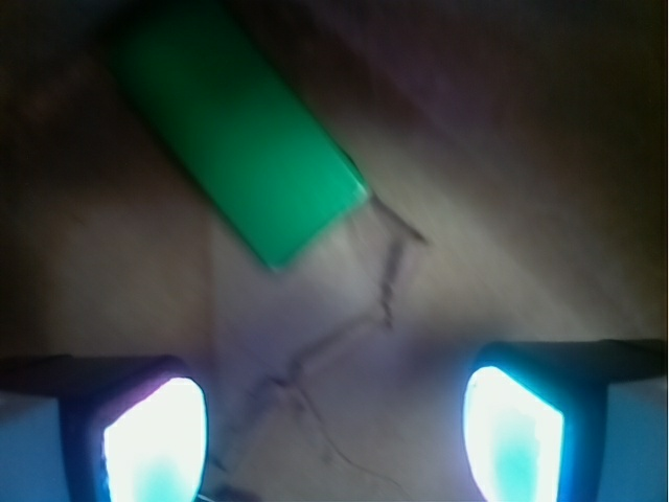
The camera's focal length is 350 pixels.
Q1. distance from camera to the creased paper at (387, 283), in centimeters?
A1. The depth is 10.0 cm.

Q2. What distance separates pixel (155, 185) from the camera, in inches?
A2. It's roughly 3.7 in from the lens.

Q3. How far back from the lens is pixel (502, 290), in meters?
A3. Looks like 0.103 m.

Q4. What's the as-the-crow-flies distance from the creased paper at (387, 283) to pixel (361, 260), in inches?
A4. Looks like 0.4 in.

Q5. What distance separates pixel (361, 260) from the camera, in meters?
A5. Depth: 0.100 m.

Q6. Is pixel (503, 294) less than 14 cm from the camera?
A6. yes

